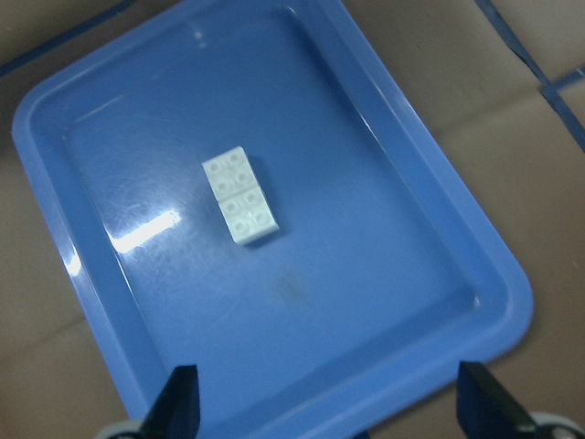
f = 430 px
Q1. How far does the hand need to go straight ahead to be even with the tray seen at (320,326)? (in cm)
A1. 13.5

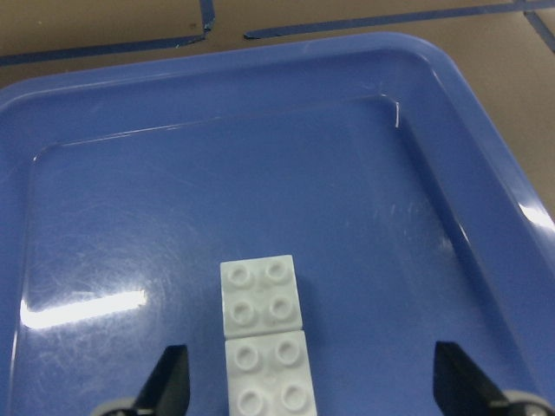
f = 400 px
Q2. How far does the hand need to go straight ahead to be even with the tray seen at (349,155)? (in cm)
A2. 8.0

